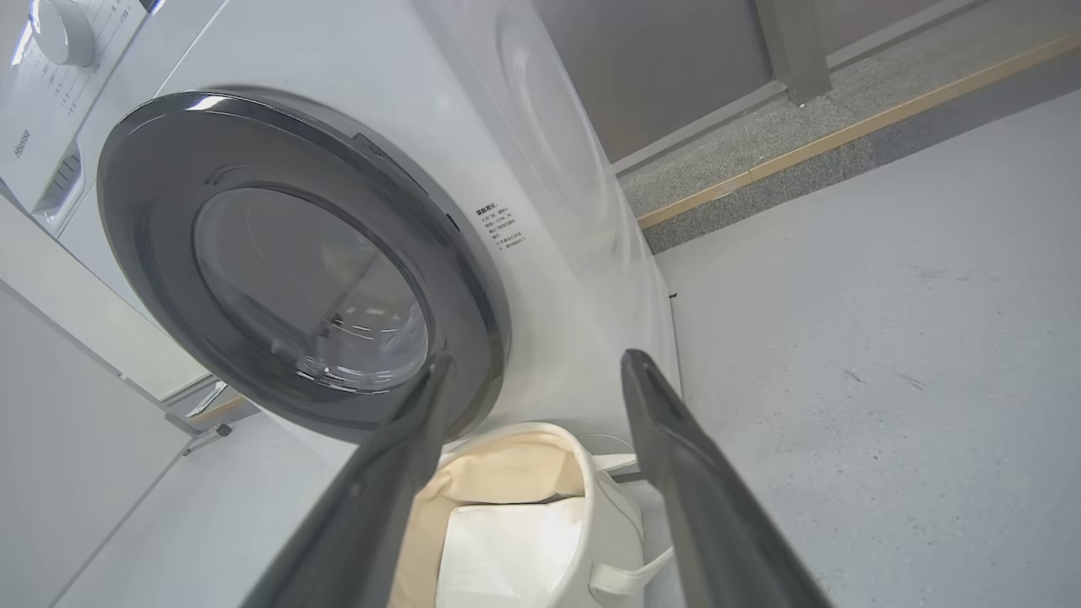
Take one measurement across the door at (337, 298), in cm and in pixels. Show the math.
True size ≈ 46.7 cm
Edge pixels: (128, 115), (479, 422)
Size in pixels = √((479 − 128)² + (422 − 115)²) = 466 px
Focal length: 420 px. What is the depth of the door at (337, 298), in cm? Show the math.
Depth = focal length × true size ÷ size in pixels = 420 × 46.7 ÷ 466 = 42.1 cm
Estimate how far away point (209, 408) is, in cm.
184.2
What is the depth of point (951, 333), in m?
0.553
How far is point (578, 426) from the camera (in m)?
0.563
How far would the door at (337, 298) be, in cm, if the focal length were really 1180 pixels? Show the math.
Depth = focal length × true size ÷ size in pixels = 1180 × 46.7 ÷ 466 = 118.3 cm
